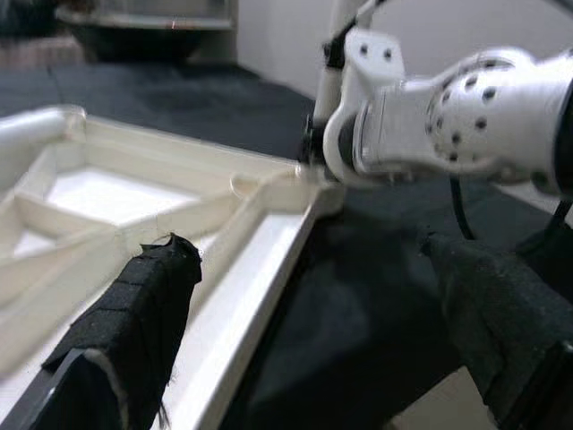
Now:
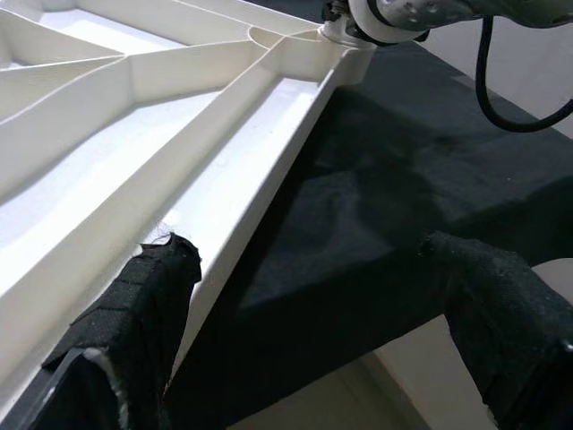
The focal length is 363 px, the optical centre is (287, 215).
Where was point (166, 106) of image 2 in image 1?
hidden
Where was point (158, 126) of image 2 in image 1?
hidden
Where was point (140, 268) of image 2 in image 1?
on the gripper
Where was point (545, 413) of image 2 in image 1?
on the gripper
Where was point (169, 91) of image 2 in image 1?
hidden
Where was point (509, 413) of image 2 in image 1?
on the gripper
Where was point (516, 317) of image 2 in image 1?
on the gripper
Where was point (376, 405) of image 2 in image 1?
out of view
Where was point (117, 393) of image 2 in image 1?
on the gripper
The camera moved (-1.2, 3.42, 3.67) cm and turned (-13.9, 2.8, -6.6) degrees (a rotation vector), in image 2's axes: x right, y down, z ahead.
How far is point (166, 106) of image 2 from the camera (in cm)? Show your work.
Same point in image 1: hidden, so can't triangulate
Depth by eye ≈ 23.2 cm
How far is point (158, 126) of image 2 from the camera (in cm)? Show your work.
Same point in image 1: hidden, so can't triangulate
Depth by eye ≈ 21.9 cm
